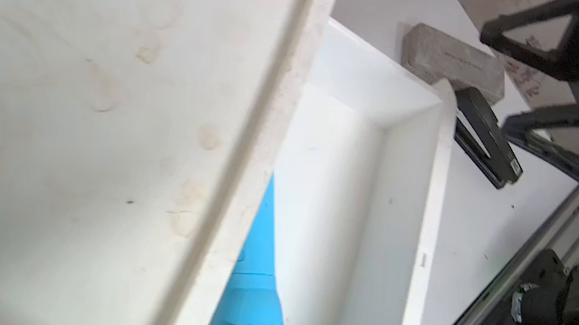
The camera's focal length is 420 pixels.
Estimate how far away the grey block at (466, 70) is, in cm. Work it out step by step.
Physical size ≈ 17.1 cm
Opposite edges: (403, 42), (504, 88)
Size in pixels = √((504 - 403)² + (88 - 42)²) = 111 px
Depth = focal length × physical size / size in pixels = 420 × 17.1 / 111 = 64.7 cm
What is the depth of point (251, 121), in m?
0.236
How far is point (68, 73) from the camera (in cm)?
20.9
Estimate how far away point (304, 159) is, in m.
0.333
